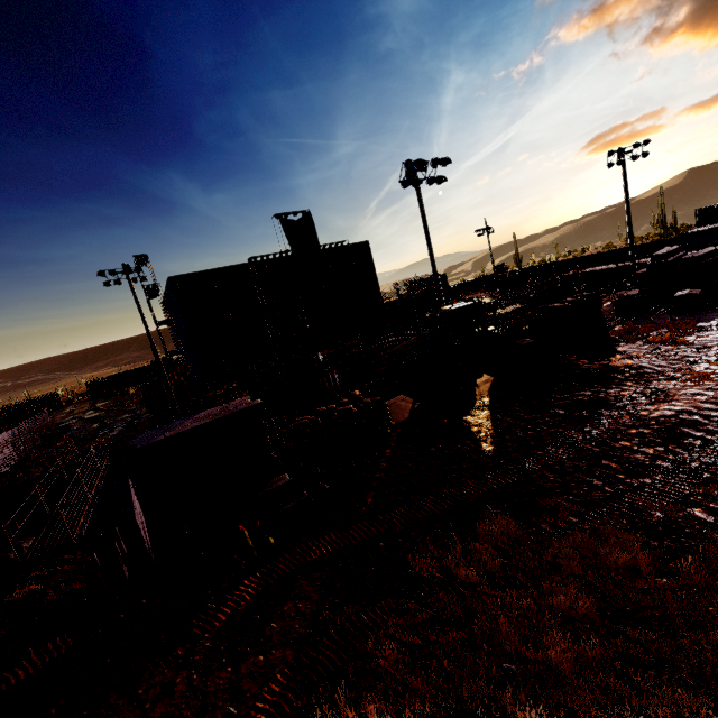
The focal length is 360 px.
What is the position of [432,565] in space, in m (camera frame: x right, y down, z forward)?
(1.55, 4.37, 7.58)

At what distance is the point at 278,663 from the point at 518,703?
3941mm

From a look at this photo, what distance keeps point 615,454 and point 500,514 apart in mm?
3900

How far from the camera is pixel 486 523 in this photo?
807 cm

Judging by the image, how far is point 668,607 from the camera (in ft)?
18.4

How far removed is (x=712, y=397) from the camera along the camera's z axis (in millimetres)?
11102

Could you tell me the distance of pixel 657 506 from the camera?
7609 millimetres

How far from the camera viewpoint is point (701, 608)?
5.49 meters

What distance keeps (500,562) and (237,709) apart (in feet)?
17.0

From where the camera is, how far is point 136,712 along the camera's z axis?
6.11m

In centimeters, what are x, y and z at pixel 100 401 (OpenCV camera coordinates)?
(-3599, 586, 4997)

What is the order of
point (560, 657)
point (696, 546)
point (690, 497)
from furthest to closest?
point (690, 497), point (696, 546), point (560, 657)

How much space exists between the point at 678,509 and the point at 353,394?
11.0m

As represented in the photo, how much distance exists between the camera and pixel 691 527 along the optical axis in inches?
272

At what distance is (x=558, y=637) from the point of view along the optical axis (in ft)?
17.7

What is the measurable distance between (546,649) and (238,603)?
19.9 ft

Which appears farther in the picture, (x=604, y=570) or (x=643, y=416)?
(x=643, y=416)

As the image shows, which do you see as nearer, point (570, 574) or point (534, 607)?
point (534, 607)

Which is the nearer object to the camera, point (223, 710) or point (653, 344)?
point (223, 710)

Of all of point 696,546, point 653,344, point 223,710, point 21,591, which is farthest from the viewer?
point 653,344

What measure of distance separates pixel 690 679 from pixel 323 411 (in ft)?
40.7

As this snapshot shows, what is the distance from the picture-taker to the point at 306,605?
741 cm

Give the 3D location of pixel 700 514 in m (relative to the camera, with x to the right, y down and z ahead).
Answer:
(6.82, 3.10, 7.17)
